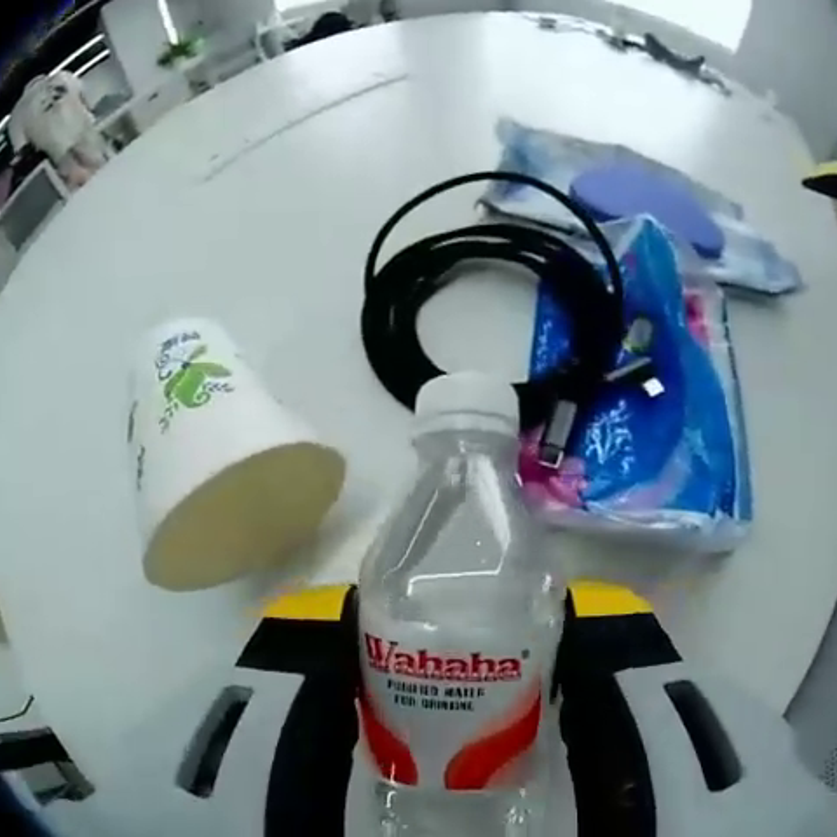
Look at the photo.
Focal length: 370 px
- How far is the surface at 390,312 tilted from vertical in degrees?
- 78°
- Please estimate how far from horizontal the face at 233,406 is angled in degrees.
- 39°
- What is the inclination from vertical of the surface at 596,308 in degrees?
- 69°
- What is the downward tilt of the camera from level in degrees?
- 69°
